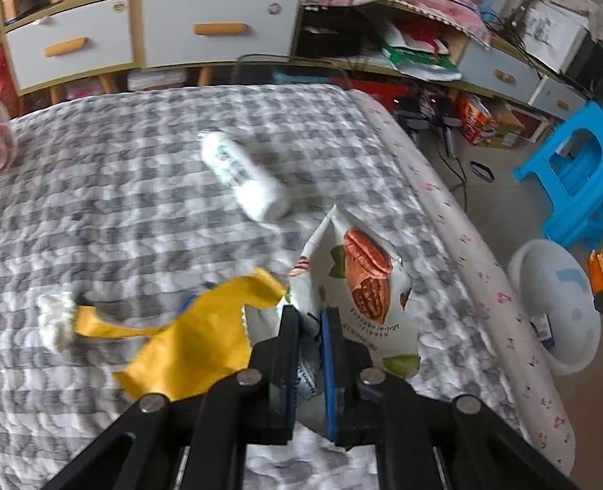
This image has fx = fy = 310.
[INFO] point <340, 415> depth (from camera): 65 mm
[INFO] distance to point <483, 162> minus distance to point <384, 197>: 660 mm
[INFO] point <407, 193> depth value: 319 mm
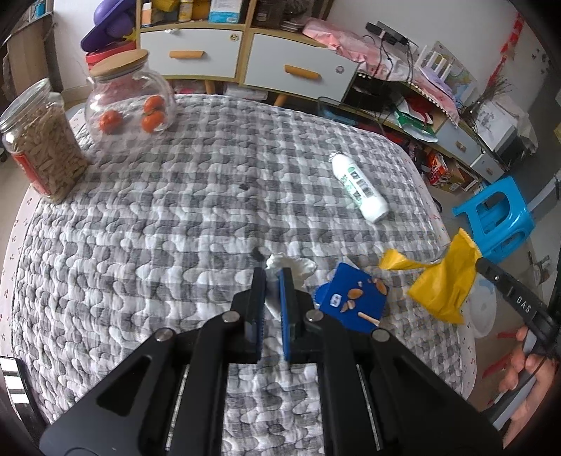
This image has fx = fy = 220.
[INFO] point <112, 210> depth (from camera): 199 mm
[INFO] distance to point <343, 91> minus distance to point <271, 60>: 90 mm
[INFO] point <450, 265> depth value: 156 mm
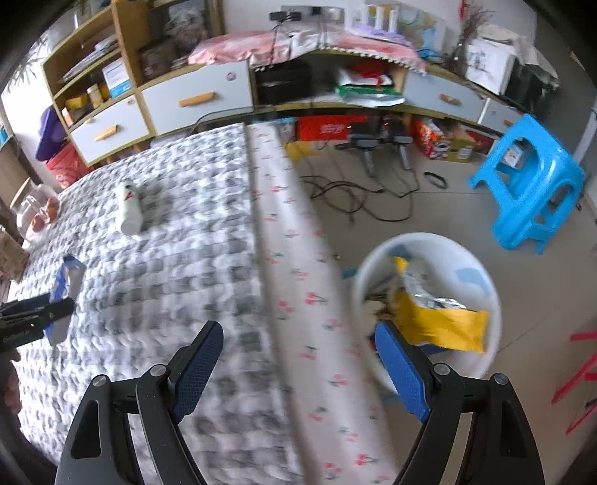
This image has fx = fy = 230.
[INFO] point <255, 80> depth (from camera): 558 mm
[INFO] distance to point <390, 131> minus distance to point <262, 300>: 530 mm
[INFO] point <494, 230> depth value: 631 mm
